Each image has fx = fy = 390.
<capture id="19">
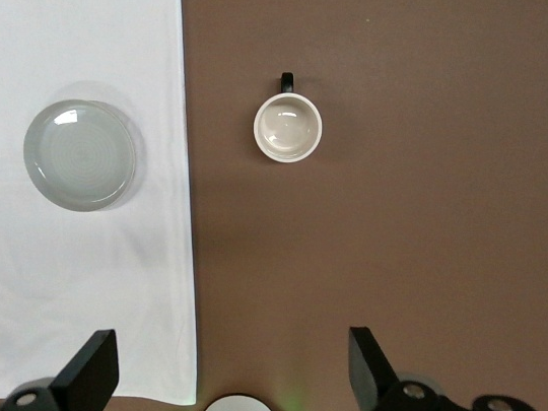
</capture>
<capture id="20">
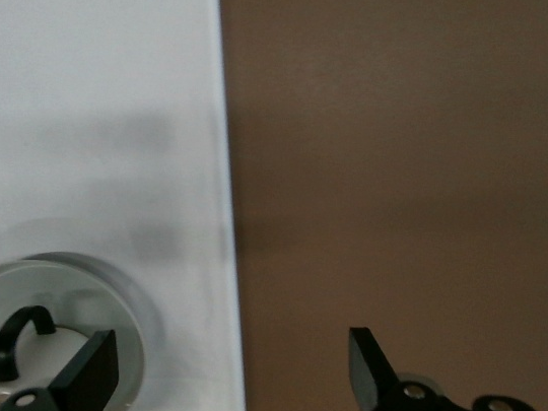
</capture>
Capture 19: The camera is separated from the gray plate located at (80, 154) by 63.6 cm.
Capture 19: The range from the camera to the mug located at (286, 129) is 62.6 cm.
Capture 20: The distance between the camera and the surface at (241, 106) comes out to 32.2 cm.
